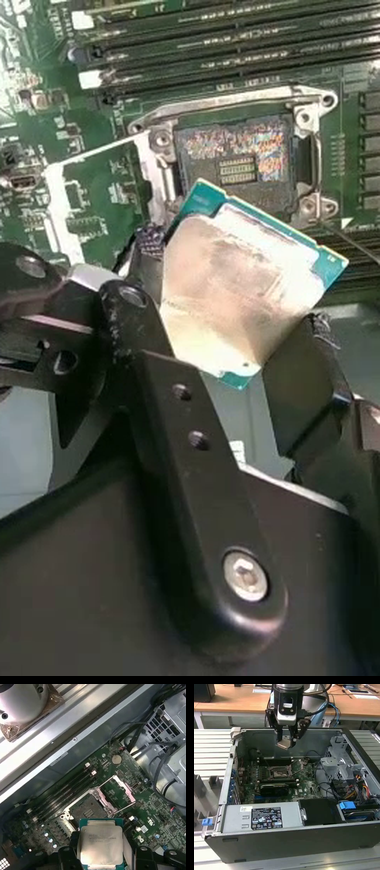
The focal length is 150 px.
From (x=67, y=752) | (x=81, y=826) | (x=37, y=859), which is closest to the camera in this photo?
(x=37, y=859)

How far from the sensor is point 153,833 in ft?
1.010

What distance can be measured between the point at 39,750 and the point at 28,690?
11.9cm

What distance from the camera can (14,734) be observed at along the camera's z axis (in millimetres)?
343

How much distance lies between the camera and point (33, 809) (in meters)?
0.305

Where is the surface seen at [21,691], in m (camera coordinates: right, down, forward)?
(-0.131, -0.155, 0.279)

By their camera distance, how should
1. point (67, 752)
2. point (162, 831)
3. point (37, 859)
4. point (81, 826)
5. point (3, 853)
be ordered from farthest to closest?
point (162, 831)
point (3, 853)
point (67, 752)
point (81, 826)
point (37, 859)

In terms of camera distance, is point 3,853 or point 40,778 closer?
point 40,778

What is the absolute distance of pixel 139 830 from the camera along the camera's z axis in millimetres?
289

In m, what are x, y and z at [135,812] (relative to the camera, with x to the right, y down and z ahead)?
(0.086, 0.071, 0.312)

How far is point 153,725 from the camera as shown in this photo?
29.9cm

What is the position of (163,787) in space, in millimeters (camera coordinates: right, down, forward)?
(151, 24, 328)

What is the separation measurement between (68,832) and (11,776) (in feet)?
0.608

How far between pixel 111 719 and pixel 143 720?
159mm

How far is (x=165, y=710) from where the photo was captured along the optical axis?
0.807 ft

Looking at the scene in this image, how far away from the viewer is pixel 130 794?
31.0 cm

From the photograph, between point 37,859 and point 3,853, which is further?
point 3,853

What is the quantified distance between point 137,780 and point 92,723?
0.601ft

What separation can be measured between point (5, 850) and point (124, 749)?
0.300 meters

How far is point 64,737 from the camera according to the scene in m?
0.172

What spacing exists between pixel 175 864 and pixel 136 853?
25mm

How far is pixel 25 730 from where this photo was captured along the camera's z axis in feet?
1.145

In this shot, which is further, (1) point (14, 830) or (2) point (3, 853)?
(1) point (14, 830)
